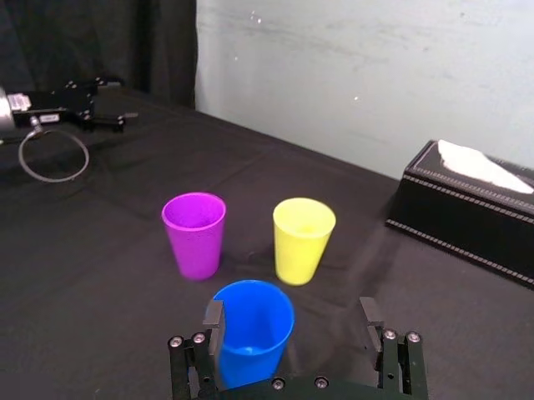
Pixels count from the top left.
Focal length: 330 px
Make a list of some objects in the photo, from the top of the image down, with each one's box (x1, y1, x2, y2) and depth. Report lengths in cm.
1. black tissue box: [386, 141, 534, 288], 38.3 cm
2. purple plastic cup: [162, 192, 226, 280], 37.5 cm
3. yellow plastic cup: [273, 198, 336, 285], 37.7 cm
4. blue plastic cup: [214, 280, 295, 388], 28.6 cm

